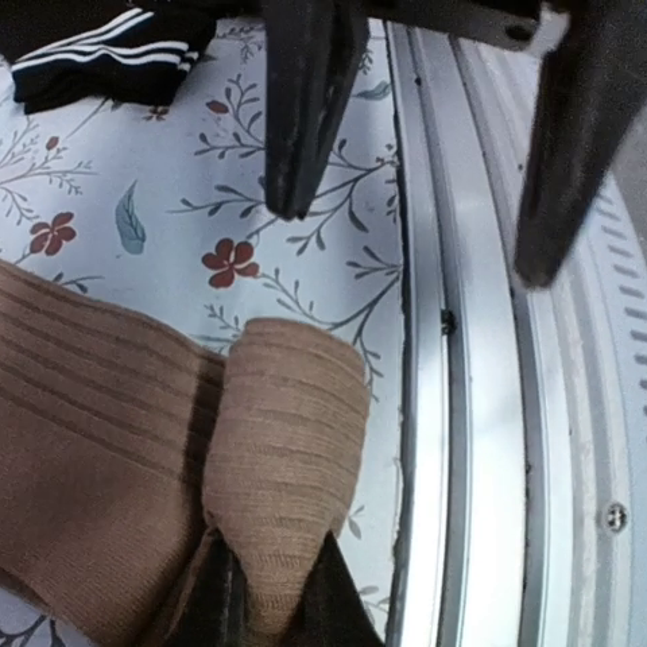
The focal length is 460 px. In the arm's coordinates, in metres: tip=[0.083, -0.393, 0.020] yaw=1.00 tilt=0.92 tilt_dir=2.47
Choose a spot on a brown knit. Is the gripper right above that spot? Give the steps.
Brown knit: at (33, 425)
Where the gripper would land: (275, 549)
Error right in the picture ≈ -0.061 m
Error up in the picture ≈ 0.027 m
Picture right, in the arm's axes = (cos(yaw), sin(yaw)) = (cos(1.00), sin(1.00)) = (0.540, 0.841)
Picture up, in the arm's axes = (-sin(yaw), cos(yaw)) = (-0.841, 0.540)
Move = error right × picture right + error up × picture up = -0.061 × (0.540, 0.841) + 0.027 × (-0.841, 0.540) = (-0.056, -0.037) m
Goal = tip + move = (0.083, -0.393) + (-0.056, -0.037) = (0.027, -0.430) m
Distance to move = √((-0.056)² + (-0.037)²) = 0.067 m
Lined up (within 0.02 m)? 0.067 ≥ 0.02, so no
